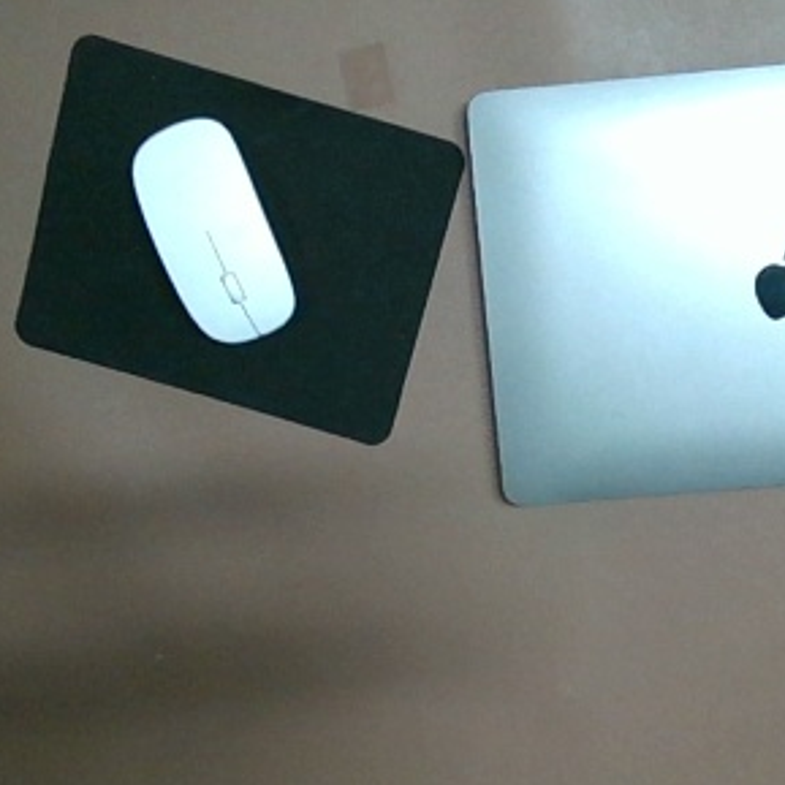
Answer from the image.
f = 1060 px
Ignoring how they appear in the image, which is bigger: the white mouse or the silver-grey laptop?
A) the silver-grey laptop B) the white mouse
A) the silver-grey laptop
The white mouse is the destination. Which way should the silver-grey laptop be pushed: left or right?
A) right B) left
B) left
